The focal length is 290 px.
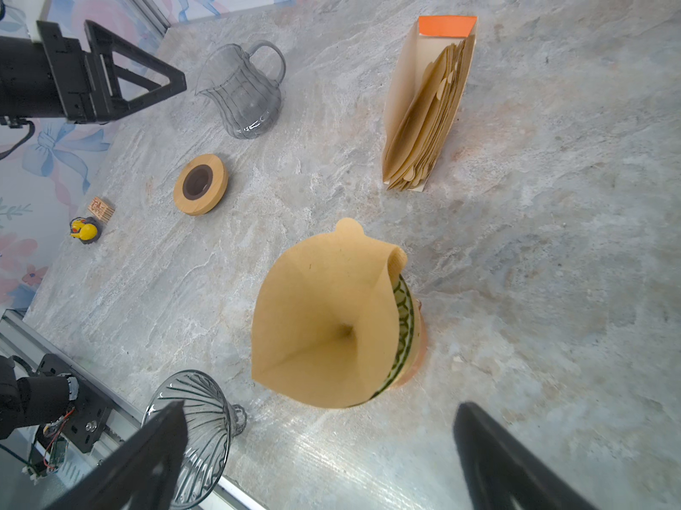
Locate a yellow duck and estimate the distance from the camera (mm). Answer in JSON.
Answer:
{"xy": [84, 230], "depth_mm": 506}

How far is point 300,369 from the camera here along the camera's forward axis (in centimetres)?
17.5

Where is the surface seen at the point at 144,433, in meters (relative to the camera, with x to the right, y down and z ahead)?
(-0.050, 0.043, 0.070)

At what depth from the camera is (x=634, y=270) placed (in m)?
0.271

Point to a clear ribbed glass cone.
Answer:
(195, 423)

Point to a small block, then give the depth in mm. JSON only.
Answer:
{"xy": [101, 207], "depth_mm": 530}

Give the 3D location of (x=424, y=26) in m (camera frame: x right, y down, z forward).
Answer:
(0.079, -0.206, 0.280)

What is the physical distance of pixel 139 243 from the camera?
19.17 inches

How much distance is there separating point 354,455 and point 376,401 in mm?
53

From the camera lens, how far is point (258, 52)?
0.538 metres

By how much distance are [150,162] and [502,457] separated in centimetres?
67.2

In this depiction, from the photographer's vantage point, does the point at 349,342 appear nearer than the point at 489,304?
Yes

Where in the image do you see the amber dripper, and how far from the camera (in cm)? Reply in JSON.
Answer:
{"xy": [404, 326], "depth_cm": 15.3}

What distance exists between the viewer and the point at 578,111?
1.071 feet

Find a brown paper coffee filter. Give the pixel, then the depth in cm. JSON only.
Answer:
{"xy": [323, 321], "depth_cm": 21.3}

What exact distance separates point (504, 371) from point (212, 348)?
34.4cm

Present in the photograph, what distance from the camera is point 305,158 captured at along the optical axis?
425mm

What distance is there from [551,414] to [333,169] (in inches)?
13.46

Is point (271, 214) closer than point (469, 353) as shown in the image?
No

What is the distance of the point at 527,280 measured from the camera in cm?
29.3

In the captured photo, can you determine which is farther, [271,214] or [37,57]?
[271,214]

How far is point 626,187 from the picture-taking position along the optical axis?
11.51 inches
